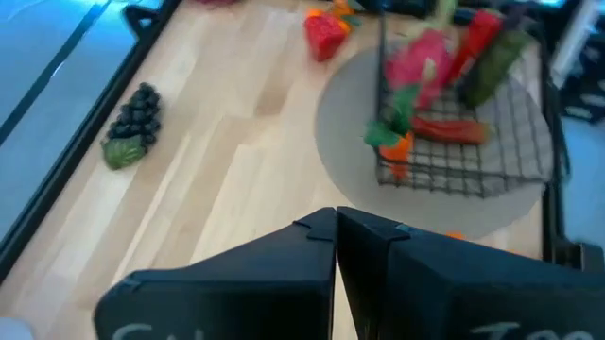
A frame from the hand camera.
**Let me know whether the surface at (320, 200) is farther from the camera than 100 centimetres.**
No.

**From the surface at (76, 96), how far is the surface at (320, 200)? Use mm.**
1721 millimetres.

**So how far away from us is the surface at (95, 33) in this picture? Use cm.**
179.1 centimetres.

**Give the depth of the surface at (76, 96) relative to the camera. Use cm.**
158.7 centimetres.

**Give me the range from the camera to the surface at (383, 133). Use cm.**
31.4 centimetres.

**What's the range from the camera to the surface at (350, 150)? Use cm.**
49.7 centimetres.

